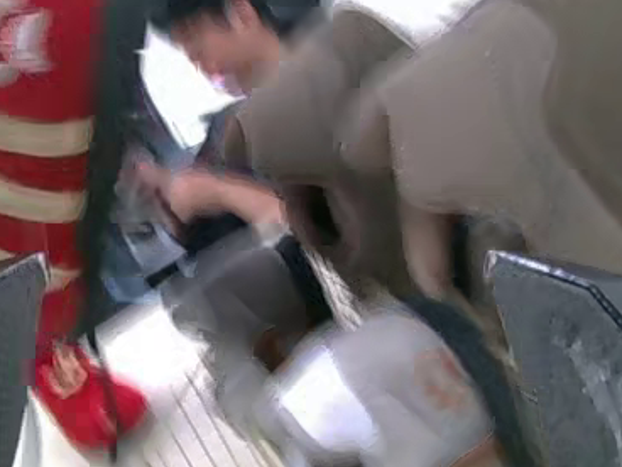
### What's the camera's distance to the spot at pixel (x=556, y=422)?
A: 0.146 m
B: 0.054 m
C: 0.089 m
C

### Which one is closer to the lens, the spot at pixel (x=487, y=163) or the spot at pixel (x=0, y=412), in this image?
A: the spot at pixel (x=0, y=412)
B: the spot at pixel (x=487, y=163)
A

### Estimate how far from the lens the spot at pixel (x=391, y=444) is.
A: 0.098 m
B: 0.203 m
B

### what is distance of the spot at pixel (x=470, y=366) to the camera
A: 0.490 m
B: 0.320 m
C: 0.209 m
C

